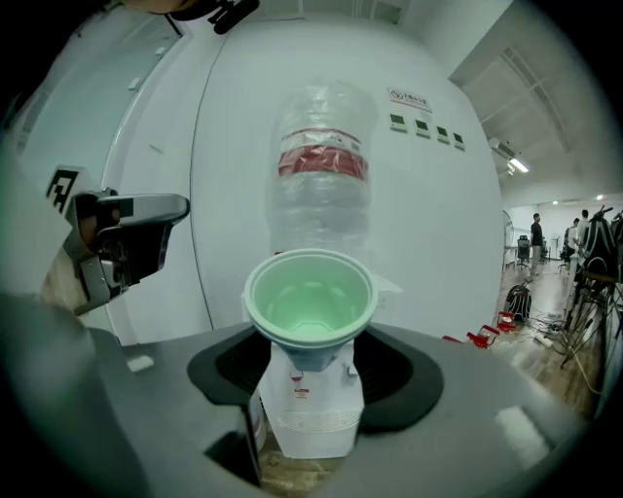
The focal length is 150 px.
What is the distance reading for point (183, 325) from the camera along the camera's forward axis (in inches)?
21.44

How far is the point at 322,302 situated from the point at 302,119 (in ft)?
1.15

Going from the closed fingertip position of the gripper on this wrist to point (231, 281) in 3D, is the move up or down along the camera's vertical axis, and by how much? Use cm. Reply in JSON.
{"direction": "down", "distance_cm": 8.5}

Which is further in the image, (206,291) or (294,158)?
(206,291)

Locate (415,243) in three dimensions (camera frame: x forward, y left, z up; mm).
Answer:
(521, -418, 14)

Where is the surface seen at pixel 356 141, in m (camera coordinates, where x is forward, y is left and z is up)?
(0.276, -0.100, 0.234)

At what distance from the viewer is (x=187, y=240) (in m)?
0.53

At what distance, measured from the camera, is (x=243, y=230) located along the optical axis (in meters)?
0.53

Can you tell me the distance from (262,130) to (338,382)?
0.89 metres

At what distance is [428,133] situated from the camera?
49.2cm

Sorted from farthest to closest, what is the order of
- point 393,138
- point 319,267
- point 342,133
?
point 393,138 → point 342,133 → point 319,267

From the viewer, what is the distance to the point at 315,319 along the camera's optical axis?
0.11 meters

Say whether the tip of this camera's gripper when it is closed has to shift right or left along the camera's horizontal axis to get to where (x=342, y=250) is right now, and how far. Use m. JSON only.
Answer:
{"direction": "right", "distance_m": 0.067}

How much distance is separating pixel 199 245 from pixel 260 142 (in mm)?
500

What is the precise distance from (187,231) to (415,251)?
961 millimetres

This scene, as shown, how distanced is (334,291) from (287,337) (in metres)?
0.05

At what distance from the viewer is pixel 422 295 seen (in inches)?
20.77

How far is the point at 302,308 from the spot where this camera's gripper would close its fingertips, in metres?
0.006

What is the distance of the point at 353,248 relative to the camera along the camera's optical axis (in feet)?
0.93

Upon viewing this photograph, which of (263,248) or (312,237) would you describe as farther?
(263,248)

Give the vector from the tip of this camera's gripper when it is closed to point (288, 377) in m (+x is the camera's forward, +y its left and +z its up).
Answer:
(0.162, 0.045, -0.247)

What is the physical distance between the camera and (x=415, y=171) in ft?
1.66

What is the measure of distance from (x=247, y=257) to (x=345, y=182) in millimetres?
438

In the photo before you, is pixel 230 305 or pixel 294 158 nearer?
pixel 294 158

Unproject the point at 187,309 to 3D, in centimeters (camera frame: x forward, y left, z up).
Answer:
(54.1, 58.5, -29.6)

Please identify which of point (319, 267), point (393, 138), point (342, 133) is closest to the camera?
point (319, 267)

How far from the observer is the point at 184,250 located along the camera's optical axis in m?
0.53
